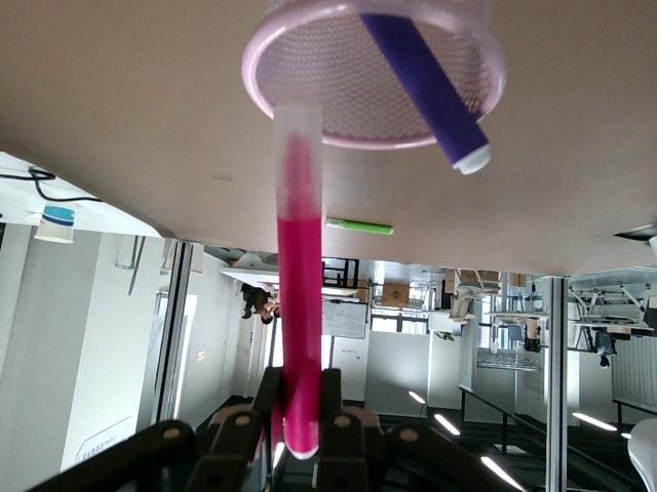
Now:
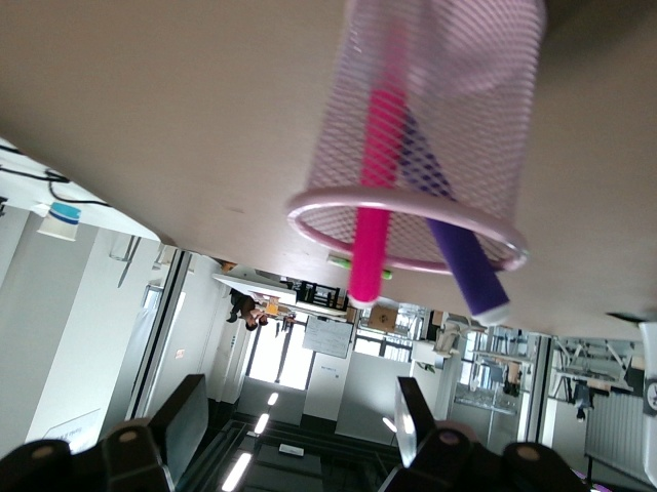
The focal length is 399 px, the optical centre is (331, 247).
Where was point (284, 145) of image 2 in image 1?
hidden
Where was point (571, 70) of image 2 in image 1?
out of view
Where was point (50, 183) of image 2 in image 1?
[37, 183]
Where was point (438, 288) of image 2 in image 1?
[441, 238]
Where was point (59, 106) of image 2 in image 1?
[18, 74]
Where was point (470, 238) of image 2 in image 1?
[440, 74]
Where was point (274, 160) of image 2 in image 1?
[247, 100]
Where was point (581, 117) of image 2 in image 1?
out of view
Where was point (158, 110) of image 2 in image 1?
[118, 57]
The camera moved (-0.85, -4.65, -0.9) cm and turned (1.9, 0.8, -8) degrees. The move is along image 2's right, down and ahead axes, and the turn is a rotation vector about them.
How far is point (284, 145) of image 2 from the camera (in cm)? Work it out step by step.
In image 1: hidden, so can't triangulate
Depth by eye ≈ 31.4 cm
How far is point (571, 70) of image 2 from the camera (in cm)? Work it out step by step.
In image 1: out of view, so can't triangulate
Depth by eye ≈ 17.1 cm
